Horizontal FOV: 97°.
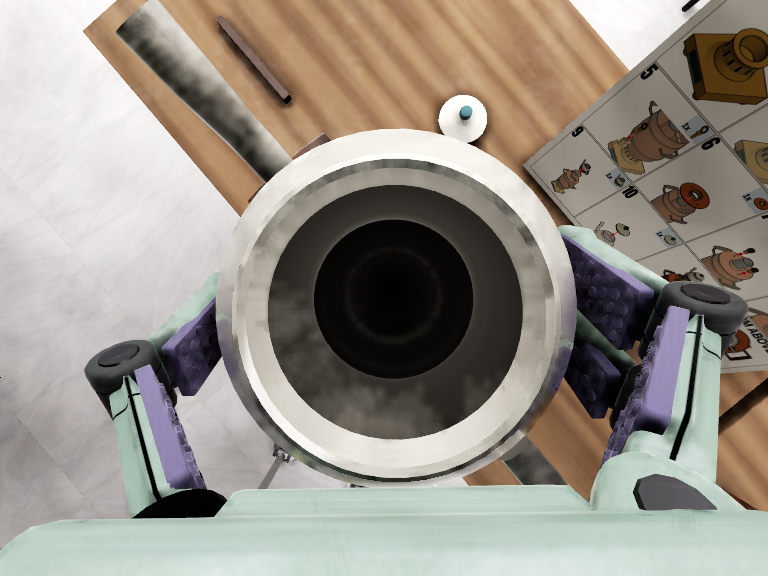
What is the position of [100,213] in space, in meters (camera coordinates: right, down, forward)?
(-1.077, -0.283, 1.283)

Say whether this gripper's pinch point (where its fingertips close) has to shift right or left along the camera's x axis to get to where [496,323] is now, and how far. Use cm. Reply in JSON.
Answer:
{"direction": "right", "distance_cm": 4.3}

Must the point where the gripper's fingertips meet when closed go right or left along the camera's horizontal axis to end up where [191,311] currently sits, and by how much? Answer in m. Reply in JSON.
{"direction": "left", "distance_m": 0.062}

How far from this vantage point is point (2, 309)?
129.5 cm

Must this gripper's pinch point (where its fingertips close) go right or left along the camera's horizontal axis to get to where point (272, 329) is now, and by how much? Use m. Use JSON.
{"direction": "left", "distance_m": 0.048}

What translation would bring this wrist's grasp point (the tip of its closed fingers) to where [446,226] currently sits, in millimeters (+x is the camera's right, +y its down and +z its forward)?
(23, -27, 14)

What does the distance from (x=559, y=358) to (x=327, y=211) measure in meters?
0.098

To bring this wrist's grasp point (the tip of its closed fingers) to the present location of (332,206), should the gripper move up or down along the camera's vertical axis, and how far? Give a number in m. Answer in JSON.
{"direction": "up", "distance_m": 0.034}

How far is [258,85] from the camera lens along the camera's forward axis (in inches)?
20.66

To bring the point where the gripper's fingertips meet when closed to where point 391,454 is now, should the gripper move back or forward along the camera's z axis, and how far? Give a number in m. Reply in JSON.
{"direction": "back", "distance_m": 0.055}

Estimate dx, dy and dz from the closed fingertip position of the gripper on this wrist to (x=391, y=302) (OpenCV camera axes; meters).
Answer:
(0.000, 0.006, 0.026)

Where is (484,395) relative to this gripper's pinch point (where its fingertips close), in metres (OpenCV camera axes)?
(0.035, 0.041, 0.000)

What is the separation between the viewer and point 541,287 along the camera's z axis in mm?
70

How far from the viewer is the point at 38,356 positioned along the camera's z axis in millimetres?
1295

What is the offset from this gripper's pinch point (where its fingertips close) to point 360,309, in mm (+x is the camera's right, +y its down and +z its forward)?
(-14, 9, 27)

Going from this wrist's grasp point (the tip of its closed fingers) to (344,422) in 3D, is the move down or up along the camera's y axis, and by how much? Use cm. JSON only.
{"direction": "down", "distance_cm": 5.2}

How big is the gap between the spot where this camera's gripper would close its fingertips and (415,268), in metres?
0.030

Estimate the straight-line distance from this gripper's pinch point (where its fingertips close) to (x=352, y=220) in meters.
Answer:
0.038

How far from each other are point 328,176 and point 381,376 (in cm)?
10.9

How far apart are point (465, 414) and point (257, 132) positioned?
0.124 metres
